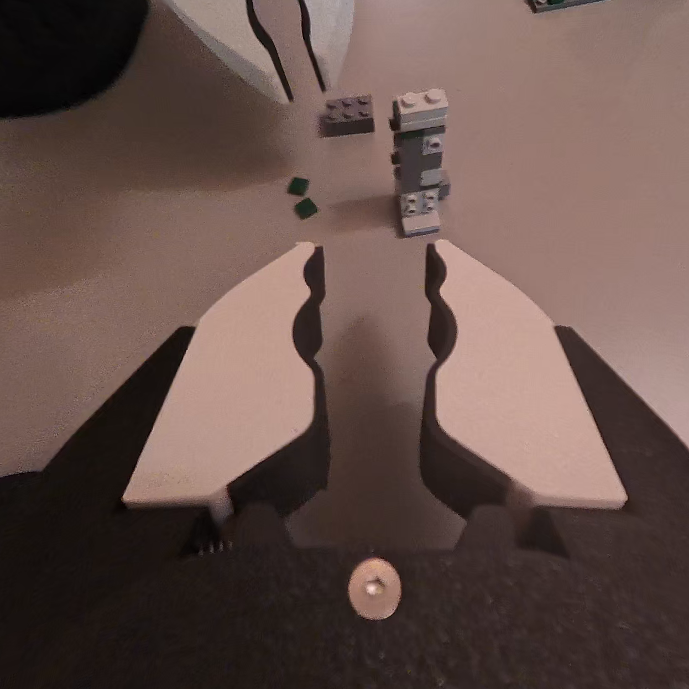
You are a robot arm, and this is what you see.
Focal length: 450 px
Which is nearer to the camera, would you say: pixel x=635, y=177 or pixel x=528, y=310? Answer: Pixel x=528, y=310.
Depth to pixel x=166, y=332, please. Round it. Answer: 0.20 metres.
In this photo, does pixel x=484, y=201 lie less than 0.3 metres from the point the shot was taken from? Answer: Yes.
